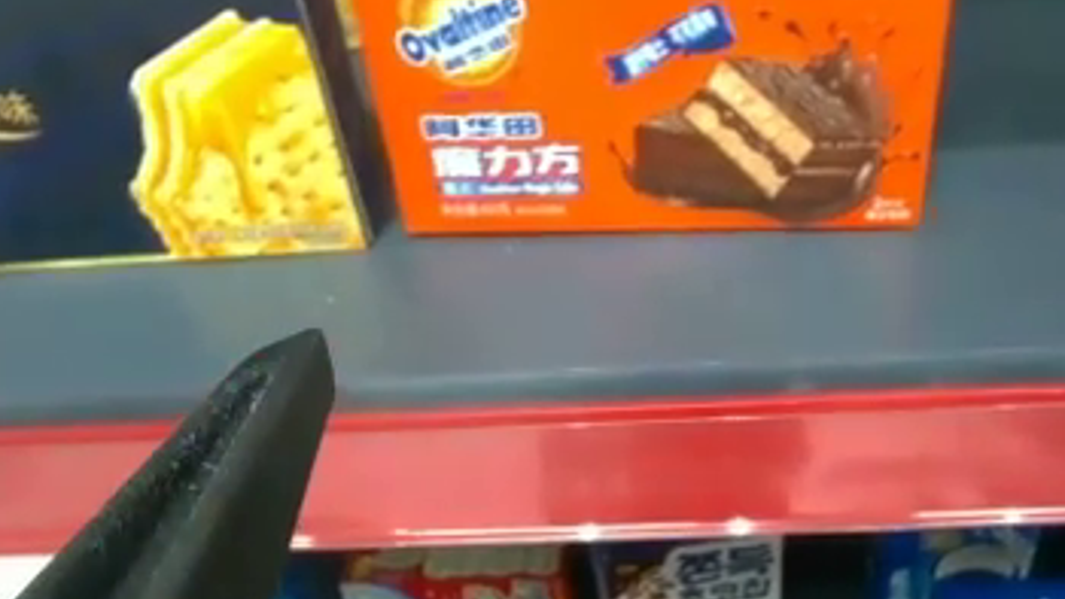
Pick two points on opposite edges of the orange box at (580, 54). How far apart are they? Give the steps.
Physical span: about 16.8 cm
Opposite edges: (365, 58), (943, 49)
Apparent span = sqrt((943 - 365)^2 + (58 - 49)^2) = 578 px
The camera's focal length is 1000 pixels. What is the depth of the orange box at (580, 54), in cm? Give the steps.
Distance from the camera = focal length * physical span / apparent span = 1000 * 16.8 / 578 = 29.1 cm
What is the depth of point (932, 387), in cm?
26.6
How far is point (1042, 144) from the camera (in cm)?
37.2
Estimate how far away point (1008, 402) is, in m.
0.258
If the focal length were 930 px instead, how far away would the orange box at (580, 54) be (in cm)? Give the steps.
Distance from the camera = focal length * physical span / apparent span = 930 * 16.8 / 578 = 27.0 cm
